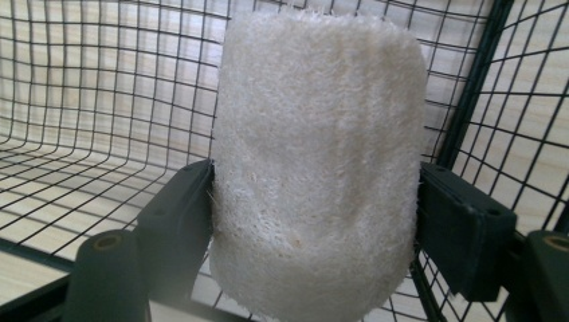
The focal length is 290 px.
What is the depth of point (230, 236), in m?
0.080
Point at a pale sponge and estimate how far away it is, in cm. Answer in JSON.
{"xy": [318, 122], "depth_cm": 6.7}
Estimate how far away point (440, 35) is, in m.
0.134
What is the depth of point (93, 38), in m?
0.171
